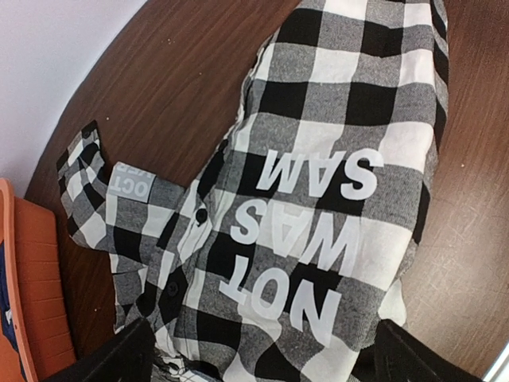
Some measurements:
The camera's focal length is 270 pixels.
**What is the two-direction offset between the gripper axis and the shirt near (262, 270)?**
0.001 m left, then 0.038 m down

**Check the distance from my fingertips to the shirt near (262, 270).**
roughly 0.096 m

